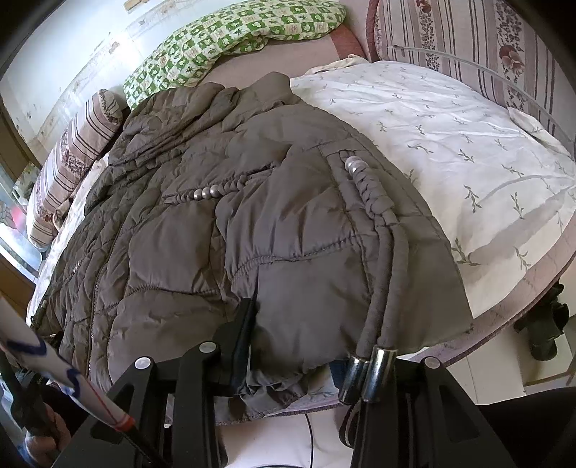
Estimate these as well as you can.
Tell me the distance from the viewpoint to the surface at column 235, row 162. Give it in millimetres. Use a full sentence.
The depth of the surface at column 235, row 162 is 190 mm.

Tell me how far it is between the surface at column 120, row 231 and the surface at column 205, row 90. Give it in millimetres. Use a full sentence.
The surface at column 120, row 231 and the surface at column 205, row 90 sit about 301 mm from each other.

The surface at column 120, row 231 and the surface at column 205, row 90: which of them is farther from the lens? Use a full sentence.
From the camera's viewpoint, the farther of the surface at column 120, row 231 and the surface at column 205, row 90 is the surface at column 205, row 90.

